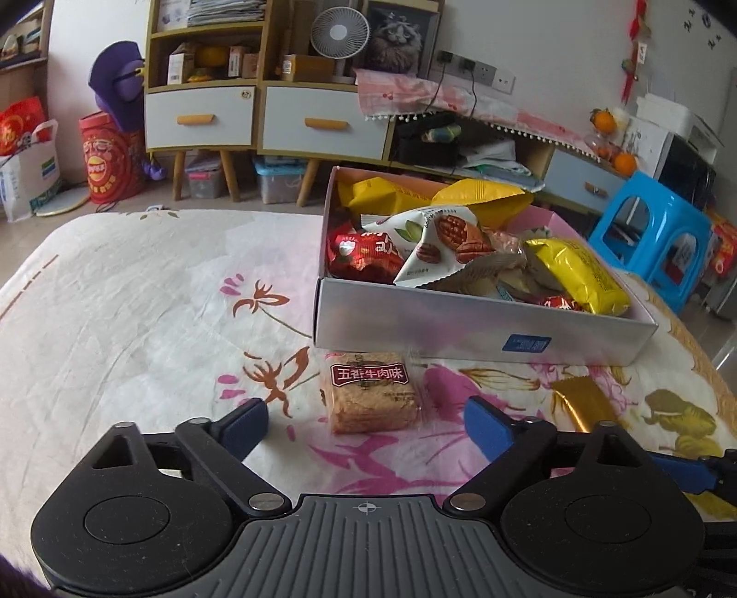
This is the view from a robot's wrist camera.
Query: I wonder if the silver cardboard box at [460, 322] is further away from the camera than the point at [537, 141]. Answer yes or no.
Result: no
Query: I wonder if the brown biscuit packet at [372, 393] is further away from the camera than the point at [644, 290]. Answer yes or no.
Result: no
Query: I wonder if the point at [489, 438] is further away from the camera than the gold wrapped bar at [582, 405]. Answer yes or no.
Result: no
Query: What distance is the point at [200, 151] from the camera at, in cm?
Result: 97.4 cm.
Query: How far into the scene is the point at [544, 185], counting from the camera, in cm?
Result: I'd estimate 97.6 cm.
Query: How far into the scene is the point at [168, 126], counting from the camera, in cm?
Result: The camera is 79.8 cm from the point at [168, 126].
